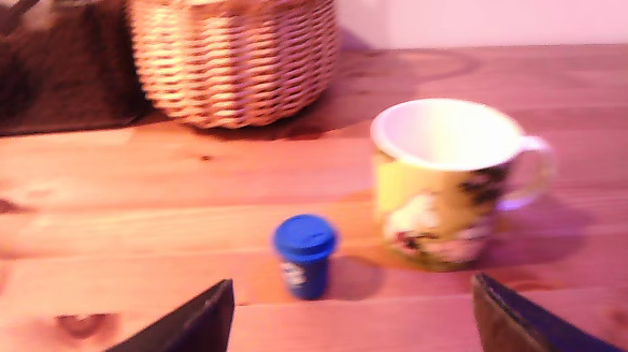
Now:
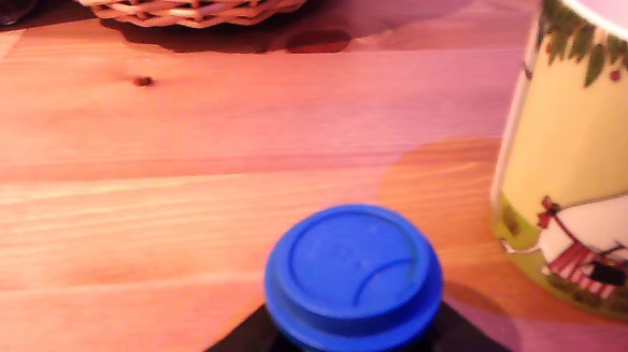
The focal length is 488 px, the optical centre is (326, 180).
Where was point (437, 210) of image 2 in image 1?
[352, 223]
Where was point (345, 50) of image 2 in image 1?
[319, 138]
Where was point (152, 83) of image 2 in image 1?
[210, 158]
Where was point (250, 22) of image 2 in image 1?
[264, 123]
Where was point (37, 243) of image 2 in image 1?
[159, 235]
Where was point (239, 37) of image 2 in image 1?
[258, 131]
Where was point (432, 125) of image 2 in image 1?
[361, 181]
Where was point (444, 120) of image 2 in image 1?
[368, 179]
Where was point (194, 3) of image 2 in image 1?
[233, 116]
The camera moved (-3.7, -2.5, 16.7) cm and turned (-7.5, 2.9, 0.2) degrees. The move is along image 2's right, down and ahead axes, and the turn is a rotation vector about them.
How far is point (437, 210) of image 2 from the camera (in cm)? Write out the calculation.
Match in image 1: (352, 223)
Lens distortion: small
Corrected for the turn = (352, 223) rotated by (7.5, -2.9, -0.2) degrees = (327, 159)
Parallax in x = 327 − 437 = -110 px
Pixels from centre = 327 − 326 = 1 px
Depth = (focal length × move right − pixels from centre × move ahead) ÷ parallax = (488 × (-3.7) − 1 × 16.7) ÷ (-110) = (-1805.6 − 16.7) ÷ (-110) = -1822.3 ÷ (-110) = 16.6 cm
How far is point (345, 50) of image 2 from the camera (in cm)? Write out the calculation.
Match in image 1: (319, 138)
Lens distortion: small
Corrected for the turn = (319, 138) rotated by (7.5, -2.9, -0.2) degrees = (294, 72)
Parallax in x = 294 − 345 = -51 px
Pixels from centre = 294 − 326 = -32 px
Depth = (focal length × move right − pixels from centre × move ahead) ÷ parallax = (488 × (-3.7) − (-32) × 16.7) ÷ (-51) = (-1805.6 − (-534.4)) ÷ (-51) = -1271.2 ÷ (-51) = 24.9 cm
